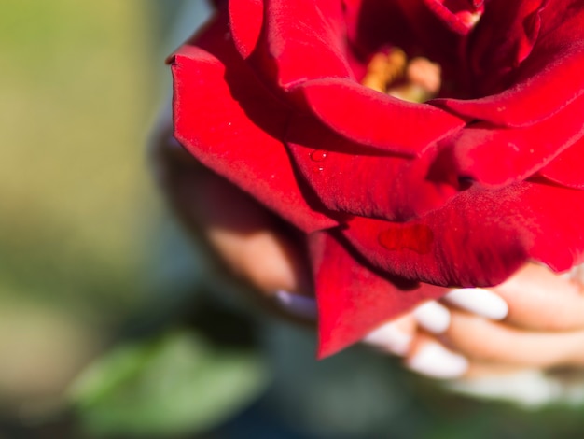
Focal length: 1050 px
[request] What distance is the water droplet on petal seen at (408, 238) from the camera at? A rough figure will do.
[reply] roughly 21 centimeters
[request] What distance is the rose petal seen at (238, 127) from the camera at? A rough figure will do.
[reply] roughly 21 centimeters
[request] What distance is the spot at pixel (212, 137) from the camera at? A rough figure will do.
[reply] roughly 21 centimeters
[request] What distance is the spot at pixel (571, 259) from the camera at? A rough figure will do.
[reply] roughly 20 centimeters
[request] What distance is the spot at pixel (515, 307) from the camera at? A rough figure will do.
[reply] roughly 25 centimeters
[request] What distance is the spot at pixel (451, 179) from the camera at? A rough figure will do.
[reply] roughly 19 centimeters
